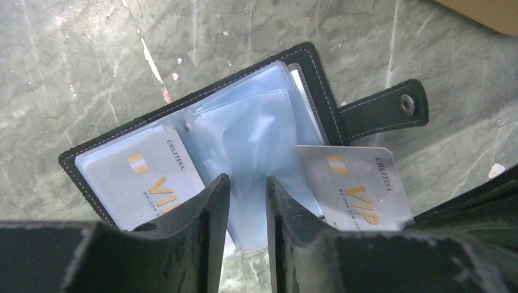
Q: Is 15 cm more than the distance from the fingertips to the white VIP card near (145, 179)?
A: yep
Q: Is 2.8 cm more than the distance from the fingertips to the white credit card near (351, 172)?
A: nope
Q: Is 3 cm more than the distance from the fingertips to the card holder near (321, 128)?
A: nope
